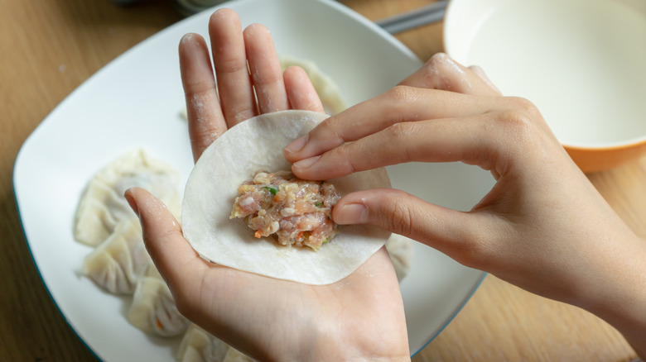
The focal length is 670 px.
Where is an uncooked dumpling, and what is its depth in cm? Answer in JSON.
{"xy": [240, 238], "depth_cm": 29.6}
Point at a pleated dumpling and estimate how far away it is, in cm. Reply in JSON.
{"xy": [113, 189], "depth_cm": 35.9}
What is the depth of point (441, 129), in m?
0.265
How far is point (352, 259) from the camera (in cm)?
28.9
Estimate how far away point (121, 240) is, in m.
0.343
